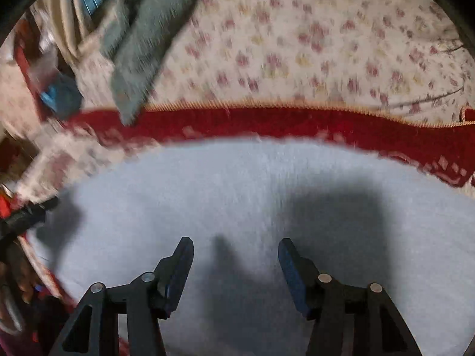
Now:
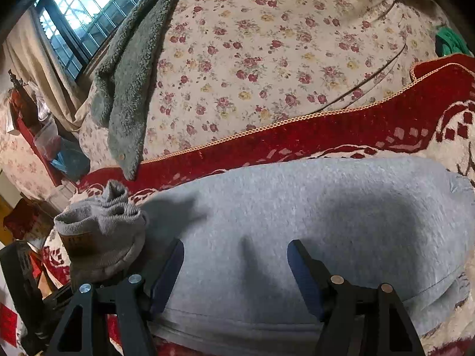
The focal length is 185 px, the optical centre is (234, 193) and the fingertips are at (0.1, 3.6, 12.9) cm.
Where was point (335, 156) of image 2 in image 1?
[383, 162]
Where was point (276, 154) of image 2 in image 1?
[324, 138]
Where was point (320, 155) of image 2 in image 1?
[369, 154]
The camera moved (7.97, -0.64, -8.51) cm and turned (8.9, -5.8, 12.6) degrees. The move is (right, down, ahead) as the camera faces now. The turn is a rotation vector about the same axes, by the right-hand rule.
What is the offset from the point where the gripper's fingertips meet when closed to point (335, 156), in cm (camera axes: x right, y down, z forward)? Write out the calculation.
In image 1: (383, 162)
Lens distortion: too large to triangulate
Depth ≈ 27.4 cm
Right of the camera ≈ 17.0 cm
Down from the camera ≈ -6.1 cm
Offset = (right, down, depth) - fingertips = (17.0, -6.1, 27.4) - (0.1, 3.6, 12.9) = (16.9, -9.7, 14.5) cm
Between the fingers? no
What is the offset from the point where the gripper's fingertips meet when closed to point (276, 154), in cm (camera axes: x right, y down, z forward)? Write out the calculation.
In image 1: (324, 138)
Lens distortion: too large to triangulate
Depth ≈ 34.4 cm
Right of the camera ≈ 8.0 cm
Down from the camera ≈ -7.4 cm
Offset = (right, down, depth) - fingertips = (8.0, -7.4, 34.4) - (0.1, 3.6, 12.9) = (7.9, -11.0, 21.5) cm
Between the fingers? no
